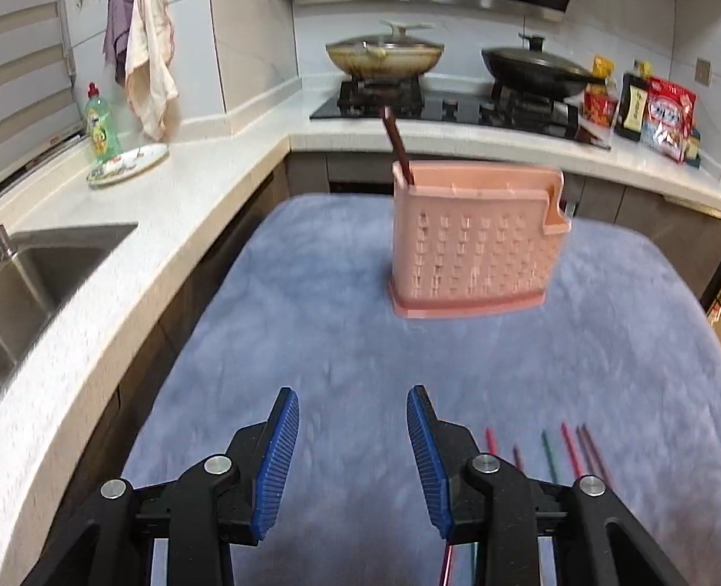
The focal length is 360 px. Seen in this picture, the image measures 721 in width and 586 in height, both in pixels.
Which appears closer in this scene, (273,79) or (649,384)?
(649,384)

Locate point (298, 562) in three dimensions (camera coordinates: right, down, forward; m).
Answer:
(-0.042, 0.190, 0.202)

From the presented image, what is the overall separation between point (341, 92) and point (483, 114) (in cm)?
37.2

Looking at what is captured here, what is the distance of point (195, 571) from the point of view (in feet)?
0.15

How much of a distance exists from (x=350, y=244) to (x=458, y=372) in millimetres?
236

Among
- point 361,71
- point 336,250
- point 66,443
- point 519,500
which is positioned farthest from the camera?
point 361,71

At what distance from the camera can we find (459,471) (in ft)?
0.25

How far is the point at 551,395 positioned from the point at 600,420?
59 millimetres

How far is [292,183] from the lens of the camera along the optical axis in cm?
81.1

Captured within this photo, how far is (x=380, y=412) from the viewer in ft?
0.98

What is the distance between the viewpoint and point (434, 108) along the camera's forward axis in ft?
2.83

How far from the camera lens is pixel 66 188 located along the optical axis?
25.30 inches

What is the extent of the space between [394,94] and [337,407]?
0.88 m

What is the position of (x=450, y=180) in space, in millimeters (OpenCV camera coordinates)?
(90, -113, 345)

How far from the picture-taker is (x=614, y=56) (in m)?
0.87

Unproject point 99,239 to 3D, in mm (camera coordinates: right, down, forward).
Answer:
(-387, -82, 435)

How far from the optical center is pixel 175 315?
1.358 feet

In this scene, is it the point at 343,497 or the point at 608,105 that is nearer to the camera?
the point at 343,497

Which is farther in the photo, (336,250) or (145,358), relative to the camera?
(336,250)

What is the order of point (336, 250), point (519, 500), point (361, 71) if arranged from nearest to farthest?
point (519, 500) < point (336, 250) < point (361, 71)

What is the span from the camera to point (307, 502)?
0.782 feet

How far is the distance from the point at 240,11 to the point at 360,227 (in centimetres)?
67.5

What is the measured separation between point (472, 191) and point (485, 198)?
0.50 inches
